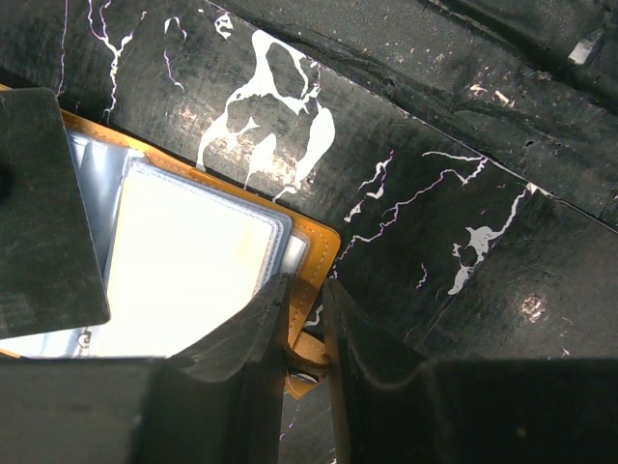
[request] distance camera the spot at pixel <152, 52>
No need to be exact.
[reply] 14 cm
[request] At what distance from the camera does the spot at pixel <128, 275> appear? No need to be exact.
[reply] 15 cm
[request] between the spot at pixel <568, 215> and the spot at pixel <126, 354> which is further from camera
[reply] the spot at pixel <126, 354>
[request] distance camera the spot at pixel <514, 297>
No need to be exact.
[reply] 14 cm
[request] Give me the range from the camera to the spot at pixel <195, 100>. No need to be exact.
[reply] 14 cm
[request] What is the distance between the spot at pixel <126, 354> and the spot at pixel <514, 297>, measured point to point? No need to be exact.
[reply] 15 cm
[request] Range to the spot at pixel <313, 429>? No need to be exact.
[reply] 17 cm
[request] Please give distance of the spot at pixel <128, 275> from the spot at pixel <195, 100>. No need to be exact.
[reply] 7 cm
